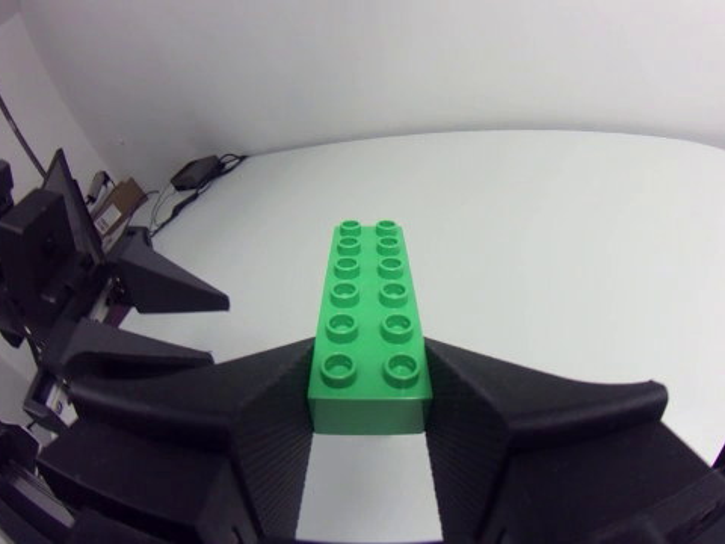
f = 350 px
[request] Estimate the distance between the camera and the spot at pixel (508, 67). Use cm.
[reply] 44.4 cm
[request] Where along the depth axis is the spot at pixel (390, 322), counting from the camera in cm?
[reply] 10.5 cm
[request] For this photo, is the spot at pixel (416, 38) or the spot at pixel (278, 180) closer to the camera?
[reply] the spot at pixel (416, 38)
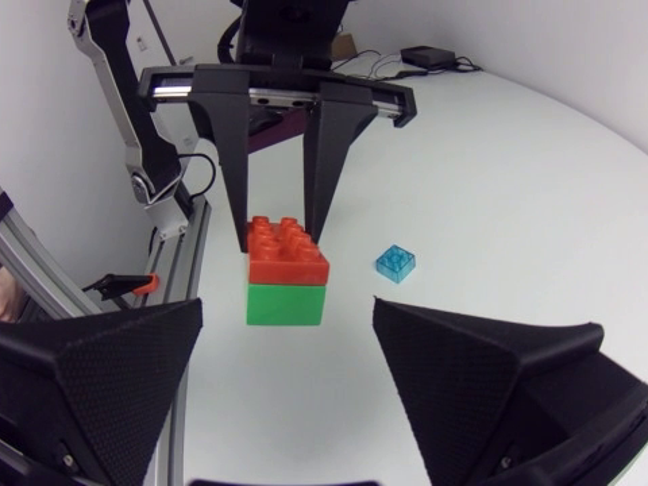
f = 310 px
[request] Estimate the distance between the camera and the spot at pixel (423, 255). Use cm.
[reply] 34.8 cm
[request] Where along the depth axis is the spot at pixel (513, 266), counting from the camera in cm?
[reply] 29.6 cm
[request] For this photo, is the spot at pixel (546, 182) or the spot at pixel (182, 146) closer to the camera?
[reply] the spot at pixel (546, 182)
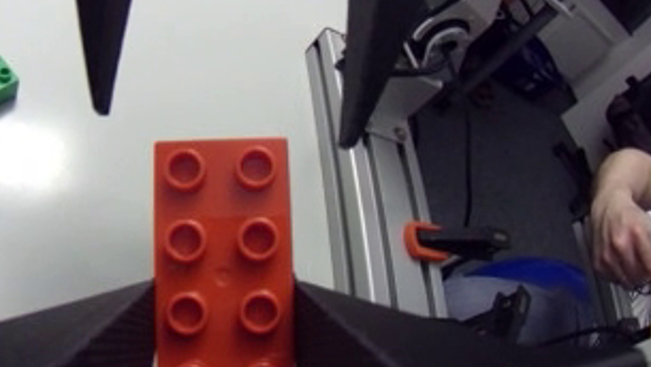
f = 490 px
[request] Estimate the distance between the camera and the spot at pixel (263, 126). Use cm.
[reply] 38.8 cm
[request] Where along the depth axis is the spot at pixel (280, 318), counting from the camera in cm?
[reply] 10.8 cm
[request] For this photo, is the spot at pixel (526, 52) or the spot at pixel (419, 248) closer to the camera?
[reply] the spot at pixel (419, 248)
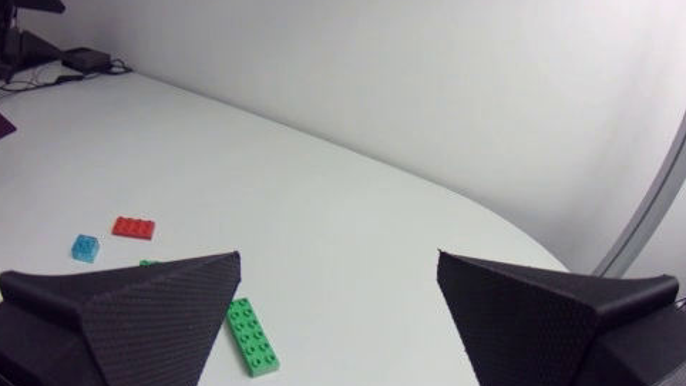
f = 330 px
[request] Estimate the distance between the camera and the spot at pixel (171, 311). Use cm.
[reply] 6.7 cm
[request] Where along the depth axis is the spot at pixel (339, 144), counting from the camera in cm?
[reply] 84.8 cm
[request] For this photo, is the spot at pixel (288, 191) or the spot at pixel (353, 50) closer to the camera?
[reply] the spot at pixel (288, 191)
